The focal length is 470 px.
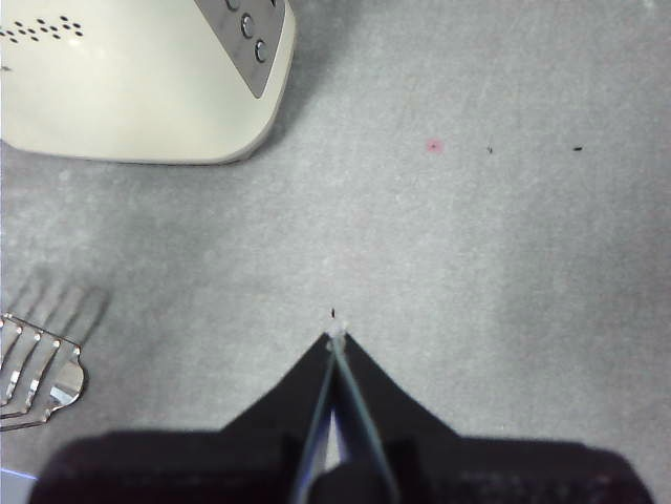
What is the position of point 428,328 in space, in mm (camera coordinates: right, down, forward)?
(50, 46, 281)

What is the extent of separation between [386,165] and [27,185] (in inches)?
11.73

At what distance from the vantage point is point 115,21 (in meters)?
0.218

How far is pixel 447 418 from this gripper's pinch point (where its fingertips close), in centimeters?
15.5

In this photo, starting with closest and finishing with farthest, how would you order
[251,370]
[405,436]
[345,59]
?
1. [405,436]
2. [251,370]
3. [345,59]

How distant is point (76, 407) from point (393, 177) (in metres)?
0.262

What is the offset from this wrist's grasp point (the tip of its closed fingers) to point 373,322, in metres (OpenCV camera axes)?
(0.018, 0.018, 0.155)

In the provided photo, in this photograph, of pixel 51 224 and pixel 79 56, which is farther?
pixel 51 224

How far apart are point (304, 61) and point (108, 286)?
224mm

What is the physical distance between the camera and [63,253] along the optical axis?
36.1 centimetres

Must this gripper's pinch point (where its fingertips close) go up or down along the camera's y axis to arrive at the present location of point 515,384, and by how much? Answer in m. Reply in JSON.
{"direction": "down", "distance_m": 0.048}

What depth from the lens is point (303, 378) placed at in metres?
0.100

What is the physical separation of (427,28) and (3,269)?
0.373 meters

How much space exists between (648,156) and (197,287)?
29.8 cm

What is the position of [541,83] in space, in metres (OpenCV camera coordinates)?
(0.132, -0.112, 0.318)

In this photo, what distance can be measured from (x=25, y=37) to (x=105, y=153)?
0.127 meters

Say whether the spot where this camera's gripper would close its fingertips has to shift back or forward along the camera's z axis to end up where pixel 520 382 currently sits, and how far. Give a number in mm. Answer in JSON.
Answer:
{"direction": "forward", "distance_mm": 126}

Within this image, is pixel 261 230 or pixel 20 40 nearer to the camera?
pixel 20 40

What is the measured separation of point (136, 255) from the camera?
0.345 metres

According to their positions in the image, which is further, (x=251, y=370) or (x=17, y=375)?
(x=17, y=375)

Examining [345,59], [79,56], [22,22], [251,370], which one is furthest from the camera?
[345,59]

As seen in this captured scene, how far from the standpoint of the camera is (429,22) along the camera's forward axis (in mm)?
357

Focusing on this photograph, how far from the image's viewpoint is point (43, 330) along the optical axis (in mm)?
340

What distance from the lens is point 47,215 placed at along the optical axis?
0.376 meters

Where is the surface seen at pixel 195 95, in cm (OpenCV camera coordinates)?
(-8.5, -9.0, 27.3)

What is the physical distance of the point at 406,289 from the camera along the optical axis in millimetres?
292

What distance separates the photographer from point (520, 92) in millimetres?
320
